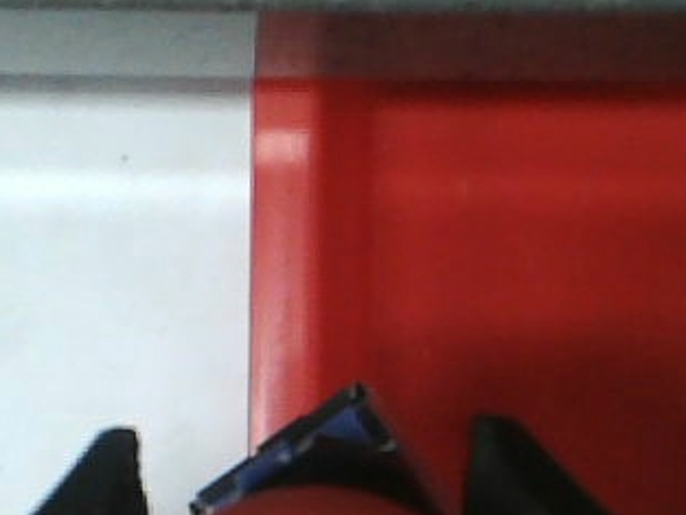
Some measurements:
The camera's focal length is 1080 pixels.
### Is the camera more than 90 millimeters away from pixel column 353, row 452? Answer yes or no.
Yes

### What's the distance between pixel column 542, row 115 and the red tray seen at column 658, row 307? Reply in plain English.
The estimated distance from the red tray seen at column 658, row 307 to pixel column 542, row 115 is 48 millimeters.

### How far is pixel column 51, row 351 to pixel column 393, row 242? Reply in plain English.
distance from pixel column 51, row 351 to pixel column 393, row 242 is roughly 80 millimeters

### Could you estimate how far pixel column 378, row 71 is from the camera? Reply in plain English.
Looking through the camera, pixel column 378, row 71 is about 199 millimeters away.

